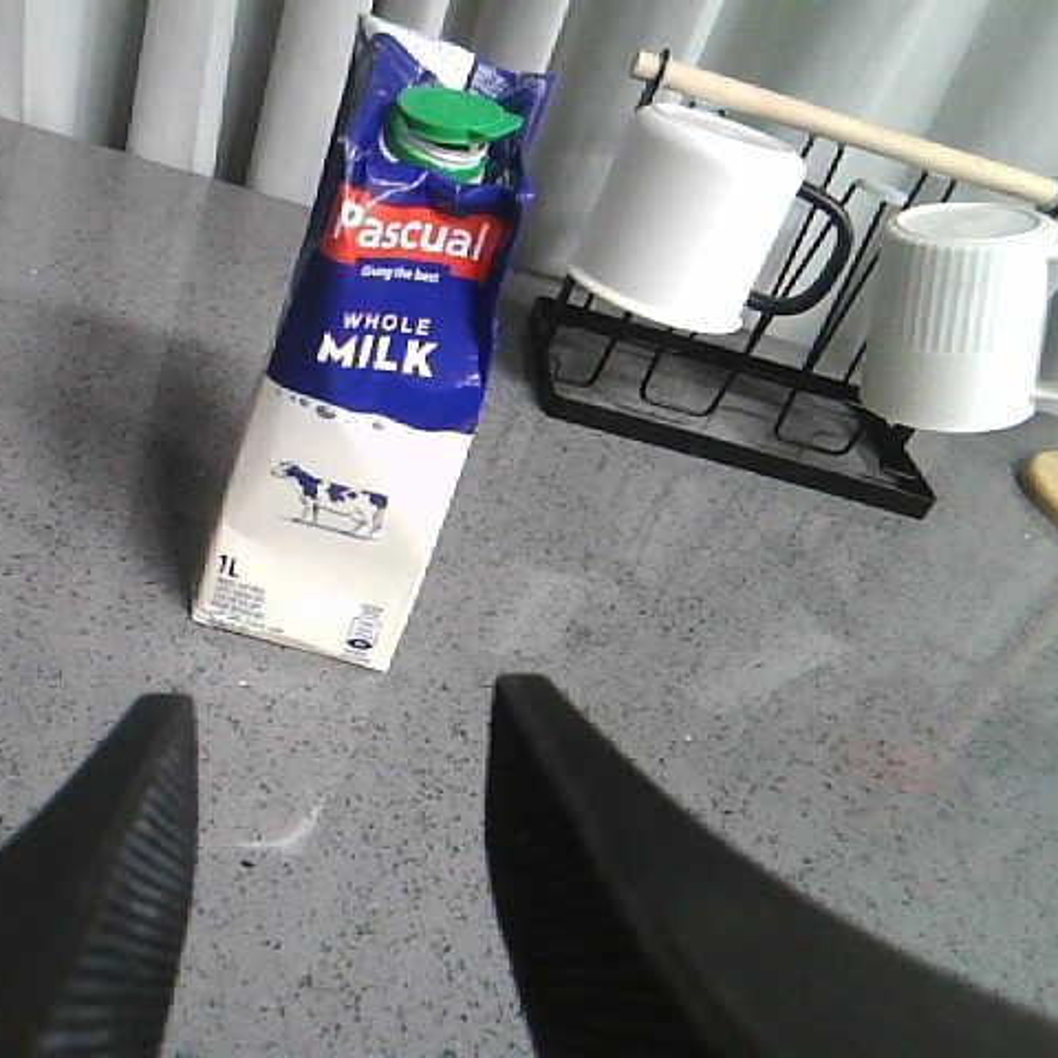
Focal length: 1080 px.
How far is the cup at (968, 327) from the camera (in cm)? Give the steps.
Actual size ≈ 11.2 cm
Edges: (968, 203), (968, 430)
Apparent size = 430 − 203 = 227 px
Distance from the camera = focal length × actual size / apparent size = 1080 × 11.2 / 227 = 53.3 cm
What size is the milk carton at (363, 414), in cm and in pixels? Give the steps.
Actual size ≈ 20.1 cm
Edges: (296, 643), (470, 54)
Apparent size = √((470 − 296)² + (643 − 54)²) = 614 px
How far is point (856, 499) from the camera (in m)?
0.599
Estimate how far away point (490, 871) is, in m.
0.113
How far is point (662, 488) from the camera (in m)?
0.551
